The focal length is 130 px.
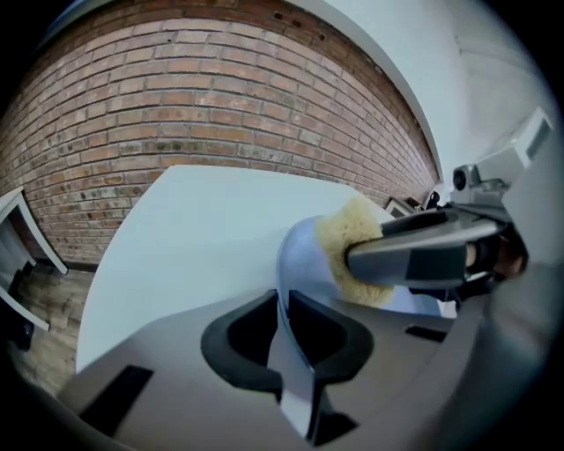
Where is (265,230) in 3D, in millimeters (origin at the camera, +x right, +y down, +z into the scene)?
(-24, 7, 212)

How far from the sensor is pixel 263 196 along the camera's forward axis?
30.1 cm

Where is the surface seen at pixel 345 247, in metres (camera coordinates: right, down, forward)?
(0.048, 0.016, 0.094)

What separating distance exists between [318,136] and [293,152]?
0.147 metres

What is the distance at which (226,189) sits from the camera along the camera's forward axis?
282 millimetres

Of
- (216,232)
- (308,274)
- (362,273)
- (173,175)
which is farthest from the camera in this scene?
(173,175)

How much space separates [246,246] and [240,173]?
0.983 ft

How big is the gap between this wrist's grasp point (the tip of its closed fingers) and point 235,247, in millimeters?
93

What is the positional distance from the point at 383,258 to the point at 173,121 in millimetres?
644

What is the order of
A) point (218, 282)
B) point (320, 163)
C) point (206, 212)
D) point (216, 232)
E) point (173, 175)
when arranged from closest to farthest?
1. point (218, 282)
2. point (216, 232)
3. point (206, 212)
4. point (173, 175)
5. point (320, 163)

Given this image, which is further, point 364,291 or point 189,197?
point 189,197

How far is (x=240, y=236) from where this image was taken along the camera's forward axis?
186 mm

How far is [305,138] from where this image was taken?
21.30 inches

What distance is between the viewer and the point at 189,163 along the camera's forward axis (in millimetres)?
441

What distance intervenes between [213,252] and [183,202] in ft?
0.435

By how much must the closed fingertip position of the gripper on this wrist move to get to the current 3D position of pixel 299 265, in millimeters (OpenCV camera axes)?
(13, -7, 41)

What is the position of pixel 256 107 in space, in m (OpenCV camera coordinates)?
(-0.093, -0.442, 0.400)

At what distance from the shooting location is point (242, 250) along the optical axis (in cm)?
16.8

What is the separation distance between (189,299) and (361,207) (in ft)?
0.562

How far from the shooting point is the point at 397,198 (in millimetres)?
1122

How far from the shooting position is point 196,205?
211 millimetres

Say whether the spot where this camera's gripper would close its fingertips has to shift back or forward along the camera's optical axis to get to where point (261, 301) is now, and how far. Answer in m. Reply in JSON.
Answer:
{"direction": "back", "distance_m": 0.027}

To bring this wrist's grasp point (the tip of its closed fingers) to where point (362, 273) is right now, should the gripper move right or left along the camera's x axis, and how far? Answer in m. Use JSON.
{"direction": "right", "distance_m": 0.048}

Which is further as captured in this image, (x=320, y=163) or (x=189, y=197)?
(x=320, y=163)

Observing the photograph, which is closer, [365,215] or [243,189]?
[365,215]

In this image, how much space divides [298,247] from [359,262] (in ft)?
0.279

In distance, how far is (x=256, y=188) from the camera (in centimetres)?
32.7
